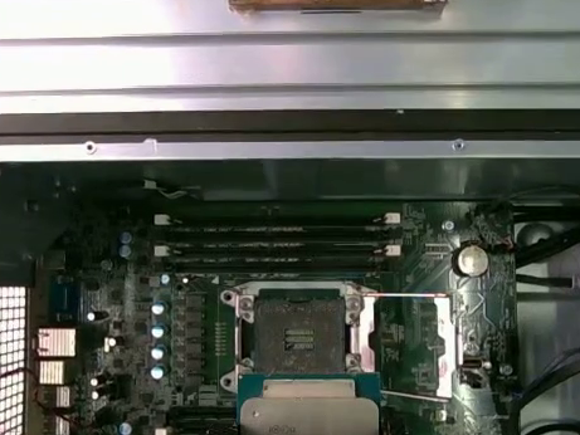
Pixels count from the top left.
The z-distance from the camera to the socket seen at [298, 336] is 32.0 centimetres.
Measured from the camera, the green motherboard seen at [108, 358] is 32.2 centimetres away.
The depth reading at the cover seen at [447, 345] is 32.3 centimetres.
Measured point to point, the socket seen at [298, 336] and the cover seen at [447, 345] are 9.7 centimetres apart.
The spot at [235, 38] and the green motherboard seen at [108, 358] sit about 24.2 centimetres from each other.
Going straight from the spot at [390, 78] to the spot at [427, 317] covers 17.0 centimetres.
